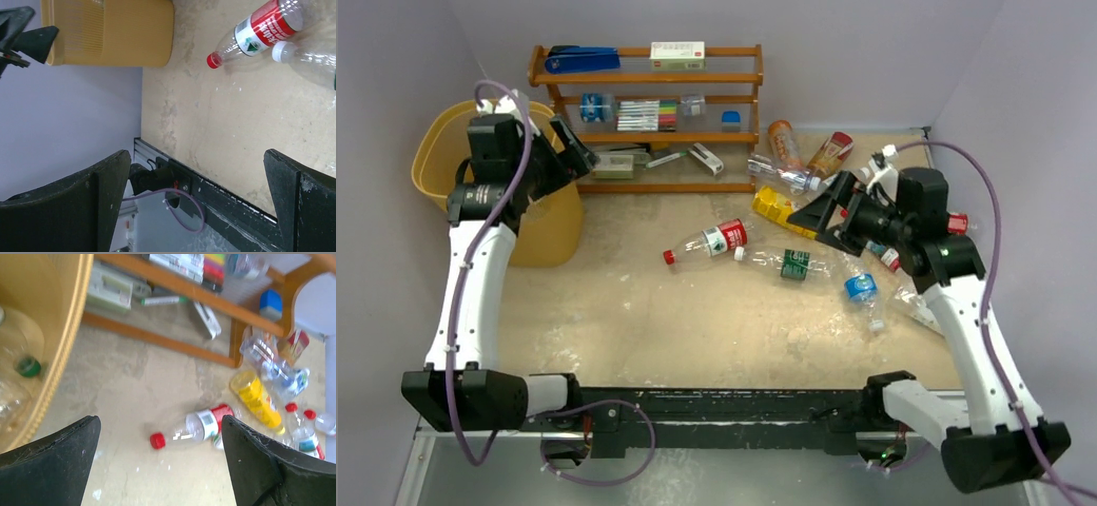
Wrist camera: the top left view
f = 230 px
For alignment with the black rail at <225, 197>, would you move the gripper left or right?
right

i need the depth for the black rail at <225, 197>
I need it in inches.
21.0

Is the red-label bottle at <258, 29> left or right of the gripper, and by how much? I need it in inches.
3.8 to the right

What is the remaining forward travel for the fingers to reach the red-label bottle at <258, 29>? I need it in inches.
10.4

